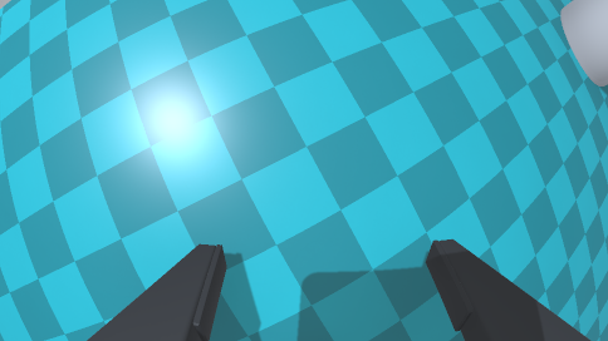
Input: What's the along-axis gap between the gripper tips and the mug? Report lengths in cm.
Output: 7.0
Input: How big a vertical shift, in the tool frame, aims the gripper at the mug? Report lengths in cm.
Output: up by 8.7
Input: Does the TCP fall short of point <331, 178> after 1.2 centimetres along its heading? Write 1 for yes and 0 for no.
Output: 1
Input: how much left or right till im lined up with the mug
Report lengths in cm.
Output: right by 20.9
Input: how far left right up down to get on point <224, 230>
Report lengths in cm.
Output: left by 3.7, up by 0.1
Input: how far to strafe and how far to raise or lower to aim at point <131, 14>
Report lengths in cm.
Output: left by 8.9, up by 8.0
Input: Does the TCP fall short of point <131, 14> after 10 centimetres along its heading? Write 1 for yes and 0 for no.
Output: 0
